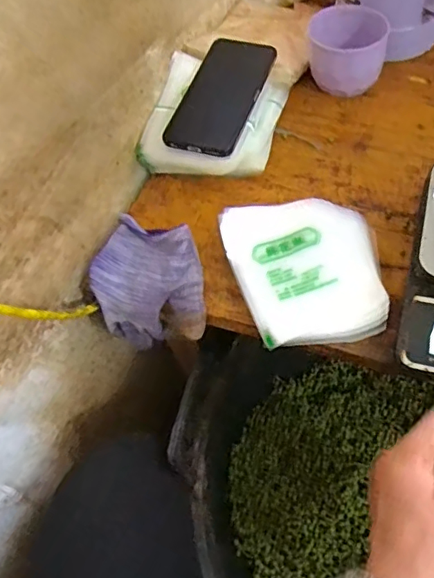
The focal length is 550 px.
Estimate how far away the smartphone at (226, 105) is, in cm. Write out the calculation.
Edges: (246, 42), (192, 152)
True size across the line of sight ≈ 13.4 cm
Size in the image = √((246 − 192)² + (152 − 42)²) = 123 px
Distance = focal length × true size ÷ size in the image = 550 × 13.4 ÷ 123 = 59.9 cm
